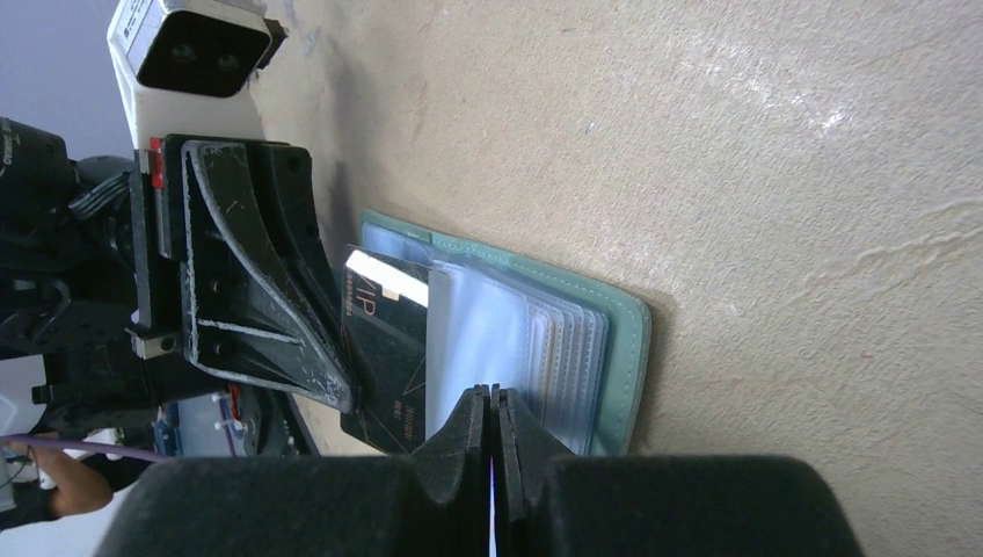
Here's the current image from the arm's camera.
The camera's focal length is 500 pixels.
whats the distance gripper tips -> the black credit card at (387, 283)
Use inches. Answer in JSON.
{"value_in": 2.7}
